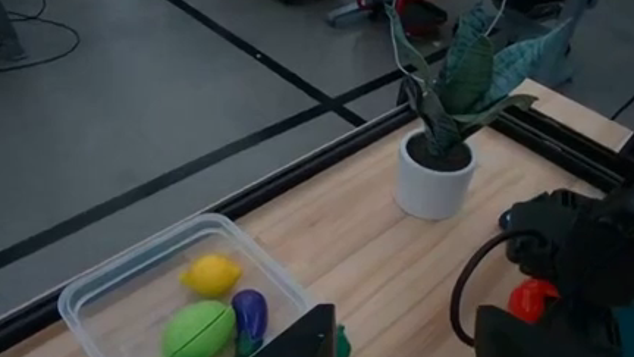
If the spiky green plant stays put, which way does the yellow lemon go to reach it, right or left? right
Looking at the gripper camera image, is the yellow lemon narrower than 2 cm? nope
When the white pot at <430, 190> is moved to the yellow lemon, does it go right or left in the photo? left
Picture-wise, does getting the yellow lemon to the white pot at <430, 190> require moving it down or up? up
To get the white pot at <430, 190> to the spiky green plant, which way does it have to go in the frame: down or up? up
